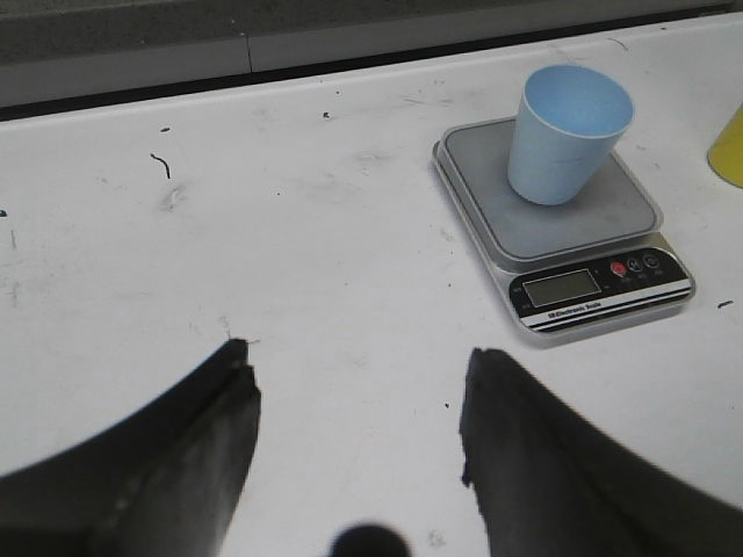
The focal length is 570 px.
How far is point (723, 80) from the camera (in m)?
0.616
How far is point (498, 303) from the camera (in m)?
0.431
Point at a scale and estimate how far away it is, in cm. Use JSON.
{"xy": [582, 267], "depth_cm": 42.7}
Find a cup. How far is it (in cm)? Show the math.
Pixel: (576, 110)
Edges: (520, 105), (602, 162)
Span in pixels = √((602 - 520)² + (162 - 105)²) = 100 px
True span ≈ 7.1 cm
Distance = focal length · true span / span in pixels = 570 · 7.1 / 100 = 40.5 cm
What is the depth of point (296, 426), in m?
0.368
